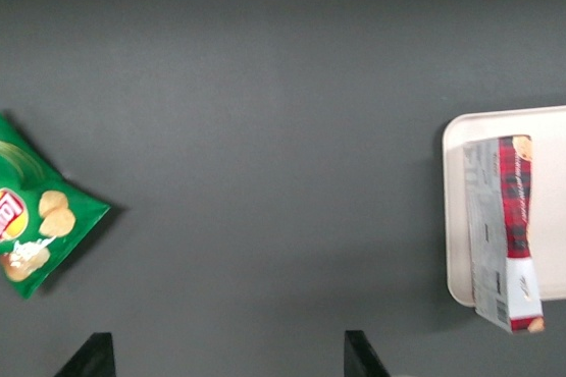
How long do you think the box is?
Roughly 9.0in
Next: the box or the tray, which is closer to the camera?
The box
